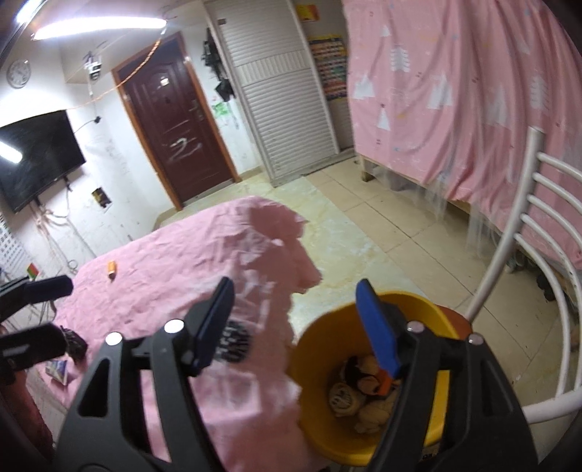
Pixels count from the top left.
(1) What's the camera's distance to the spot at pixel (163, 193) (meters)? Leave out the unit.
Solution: 2.42
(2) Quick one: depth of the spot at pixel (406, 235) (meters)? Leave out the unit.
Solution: 1.21
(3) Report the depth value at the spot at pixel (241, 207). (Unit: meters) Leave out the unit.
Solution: 0.36
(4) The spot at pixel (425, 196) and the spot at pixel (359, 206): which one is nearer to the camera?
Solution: spot at pixel (425, 196)
